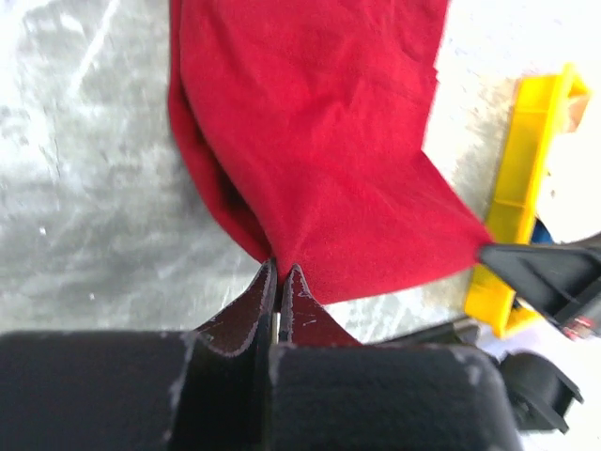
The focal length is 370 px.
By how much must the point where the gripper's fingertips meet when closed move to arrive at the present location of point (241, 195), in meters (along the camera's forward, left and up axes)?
(0.072, 0.029, 0.037)

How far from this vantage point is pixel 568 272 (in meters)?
0.289

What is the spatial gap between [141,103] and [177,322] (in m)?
0.136

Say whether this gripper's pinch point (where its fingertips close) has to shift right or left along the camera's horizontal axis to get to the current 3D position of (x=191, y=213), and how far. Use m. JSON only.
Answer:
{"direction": "left", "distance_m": 0.061}

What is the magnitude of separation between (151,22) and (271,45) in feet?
0.250

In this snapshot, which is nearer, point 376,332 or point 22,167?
point 22,167

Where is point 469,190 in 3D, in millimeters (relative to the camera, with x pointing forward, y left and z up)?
(471, -219, 48)

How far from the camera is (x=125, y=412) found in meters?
0.030

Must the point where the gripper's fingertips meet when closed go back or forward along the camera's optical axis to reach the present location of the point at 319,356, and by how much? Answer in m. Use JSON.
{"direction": "back", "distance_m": 0.117}

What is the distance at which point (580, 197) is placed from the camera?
0.504 metres

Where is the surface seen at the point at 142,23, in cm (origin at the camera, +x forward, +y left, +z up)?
(18.6, 8.0, 10.5)

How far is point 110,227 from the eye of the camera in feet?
0.655

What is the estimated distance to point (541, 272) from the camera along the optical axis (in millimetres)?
295

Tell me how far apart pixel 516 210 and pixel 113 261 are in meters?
0.495

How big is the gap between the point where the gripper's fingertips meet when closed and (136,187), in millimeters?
109

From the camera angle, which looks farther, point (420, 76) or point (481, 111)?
point (481, 111)

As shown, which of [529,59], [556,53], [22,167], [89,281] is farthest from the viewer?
[556,53]

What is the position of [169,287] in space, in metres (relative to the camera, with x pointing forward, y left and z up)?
(0.231, 0.082, -0.038)

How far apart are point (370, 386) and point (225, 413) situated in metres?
0.032

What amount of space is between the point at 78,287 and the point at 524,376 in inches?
18.62

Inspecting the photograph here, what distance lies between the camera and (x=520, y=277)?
0.984 feet

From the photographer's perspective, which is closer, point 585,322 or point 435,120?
point 585,322

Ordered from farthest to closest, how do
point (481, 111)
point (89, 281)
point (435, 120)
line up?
point (481, 111)
point (435, 120)
point (89, 281)

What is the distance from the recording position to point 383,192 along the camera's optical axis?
31.6 cm

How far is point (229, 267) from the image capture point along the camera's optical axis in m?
0.257

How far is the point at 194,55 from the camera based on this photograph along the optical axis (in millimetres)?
204

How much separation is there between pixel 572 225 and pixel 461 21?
0.326 meters
